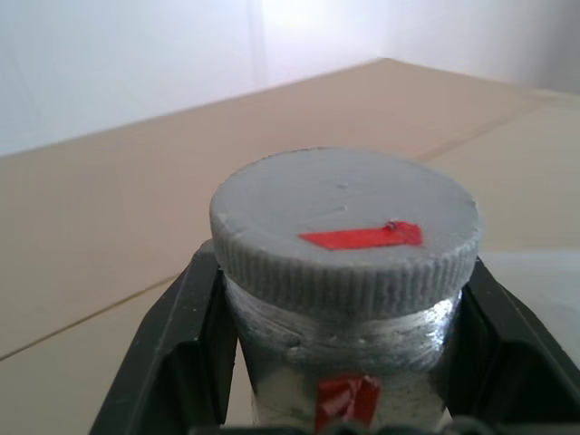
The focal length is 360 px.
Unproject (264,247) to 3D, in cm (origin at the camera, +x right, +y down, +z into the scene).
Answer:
(-0.4, 0.5, 5.4)

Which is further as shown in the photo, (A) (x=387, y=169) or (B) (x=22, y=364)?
(B) (x=22, y=364)

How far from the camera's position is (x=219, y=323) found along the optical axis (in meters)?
0.066

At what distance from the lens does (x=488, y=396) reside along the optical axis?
0.063 metres

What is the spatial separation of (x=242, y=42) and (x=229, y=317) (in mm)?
662

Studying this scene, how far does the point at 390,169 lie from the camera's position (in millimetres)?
76

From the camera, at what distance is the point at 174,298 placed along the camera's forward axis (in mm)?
67

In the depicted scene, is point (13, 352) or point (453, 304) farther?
point (13, 352)

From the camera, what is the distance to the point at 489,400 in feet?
0.206

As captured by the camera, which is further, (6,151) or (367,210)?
(6,151)

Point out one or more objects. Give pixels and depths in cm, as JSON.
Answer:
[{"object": "lid", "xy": [344, 209], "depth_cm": 6.4}]

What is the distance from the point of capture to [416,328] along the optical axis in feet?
0.190

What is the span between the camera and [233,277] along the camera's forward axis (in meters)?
0.060

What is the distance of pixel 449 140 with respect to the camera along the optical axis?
47.0 centimetres

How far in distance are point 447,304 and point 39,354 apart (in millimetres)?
267

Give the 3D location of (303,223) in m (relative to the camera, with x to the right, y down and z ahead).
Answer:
(0.002, 0.001, 0.060)

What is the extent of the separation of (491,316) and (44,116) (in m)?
0.620

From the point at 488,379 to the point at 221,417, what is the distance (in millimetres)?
49
